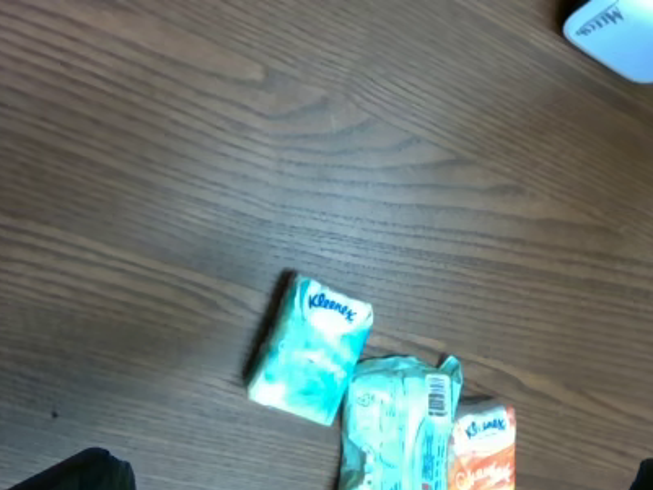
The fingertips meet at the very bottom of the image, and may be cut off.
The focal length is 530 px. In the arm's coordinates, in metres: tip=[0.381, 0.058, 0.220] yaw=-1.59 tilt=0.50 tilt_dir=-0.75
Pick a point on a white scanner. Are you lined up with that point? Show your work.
White scanner: at (650, 38)
Going straight down, the gripper lands at: (239, 315)
Error right in the image ≈ 0.251 m
Error up in the image ≈ 0.173 m
Image right, in the arm's axes = (cos(yaw), sin(yaw)) = (cos(-1.59), sin(-1.59)) = (-0.019, -1.000)
Image up, in the arm's axes = (-sin(yaw), cos(yaw)) = (1.000, -0.019)
Move = error right × image right + error up × image up = 0.251 × (-0.019, -1.000) + 0.173 × (1.000, -0.019) = (0.168, -0.254) m
New position = tip + move = (0.381, 0.058) + (0.168, -0.254) = (0.549, -0.196) m
Length of the move = √(0.168² + (-0.254)²) = 0.305 m
Lined up (within 0.02 m)? 0.305 ≥ 0.02, so no
